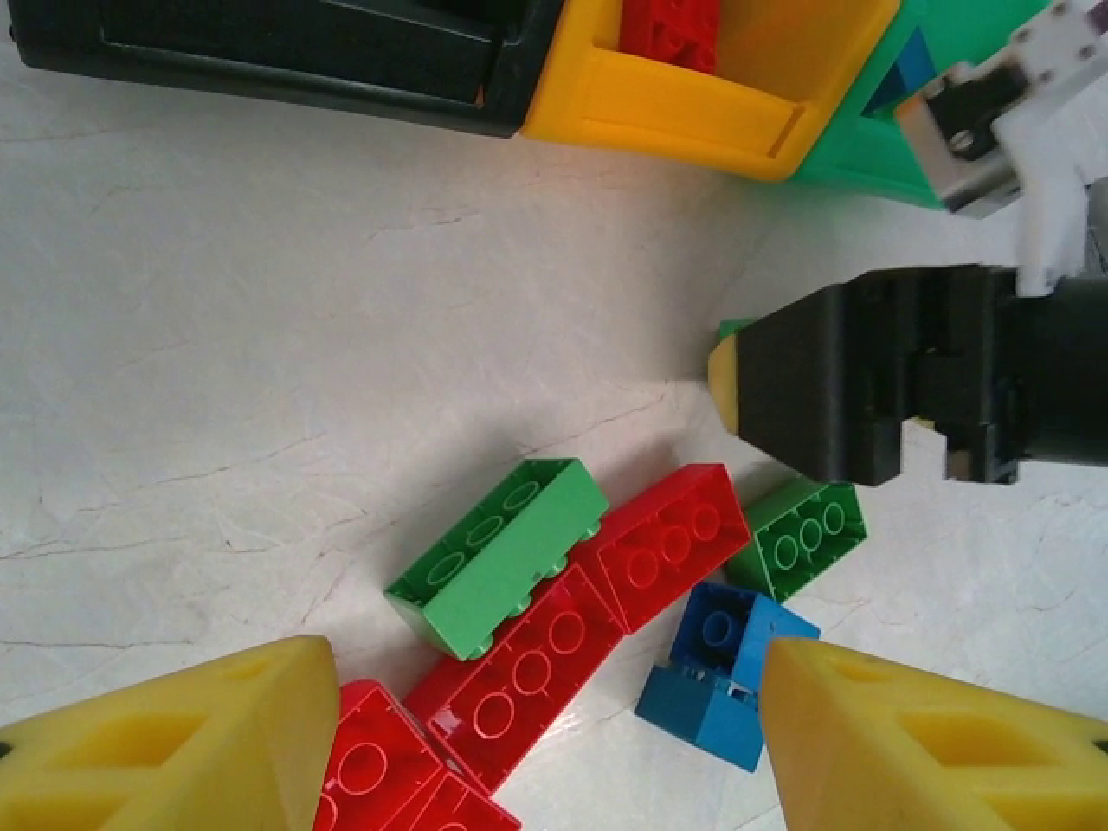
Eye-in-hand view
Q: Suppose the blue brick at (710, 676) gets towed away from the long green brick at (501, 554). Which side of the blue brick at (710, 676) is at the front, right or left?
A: Right.
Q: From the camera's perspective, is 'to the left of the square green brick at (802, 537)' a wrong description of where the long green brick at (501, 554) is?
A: No.
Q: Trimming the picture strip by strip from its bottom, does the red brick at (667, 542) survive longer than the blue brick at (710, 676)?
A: Yes.
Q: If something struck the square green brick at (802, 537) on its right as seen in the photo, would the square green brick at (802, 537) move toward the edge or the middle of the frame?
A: The middle.
